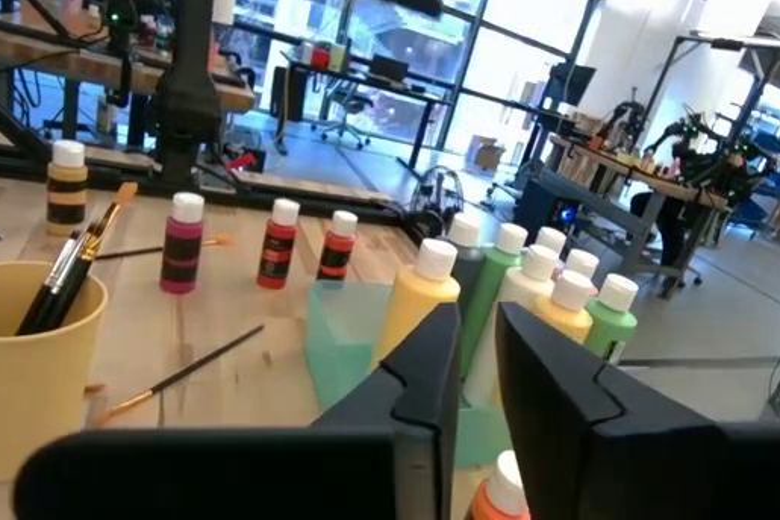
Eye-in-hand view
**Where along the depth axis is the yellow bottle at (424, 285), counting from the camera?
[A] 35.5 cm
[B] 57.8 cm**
[A] 35.5 cm

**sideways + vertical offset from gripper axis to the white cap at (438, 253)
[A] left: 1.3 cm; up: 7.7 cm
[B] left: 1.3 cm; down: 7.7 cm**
[B] left: 1.3 cm; down: 7.7 cm

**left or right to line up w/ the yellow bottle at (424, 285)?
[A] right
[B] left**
[B] left

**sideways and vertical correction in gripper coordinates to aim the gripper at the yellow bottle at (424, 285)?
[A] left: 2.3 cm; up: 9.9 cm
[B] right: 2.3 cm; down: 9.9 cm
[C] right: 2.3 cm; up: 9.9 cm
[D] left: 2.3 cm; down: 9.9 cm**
[D] left: 2.3 cm; down: 9.9 cm

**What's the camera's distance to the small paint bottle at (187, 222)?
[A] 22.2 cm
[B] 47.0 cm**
[B] 47.0 cm

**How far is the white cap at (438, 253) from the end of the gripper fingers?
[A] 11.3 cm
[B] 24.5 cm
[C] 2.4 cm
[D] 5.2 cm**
[B] 24.5 cm

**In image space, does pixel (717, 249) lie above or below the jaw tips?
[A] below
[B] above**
[B] above

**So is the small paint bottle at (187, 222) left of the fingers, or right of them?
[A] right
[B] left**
[B] left

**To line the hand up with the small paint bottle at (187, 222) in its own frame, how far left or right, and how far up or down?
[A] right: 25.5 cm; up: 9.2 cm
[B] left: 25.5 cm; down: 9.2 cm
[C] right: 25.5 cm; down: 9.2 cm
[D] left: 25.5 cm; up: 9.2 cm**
[B] left: 25.5 cm; down: 9.2 cm

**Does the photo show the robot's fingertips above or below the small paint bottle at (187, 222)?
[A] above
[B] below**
[B] below

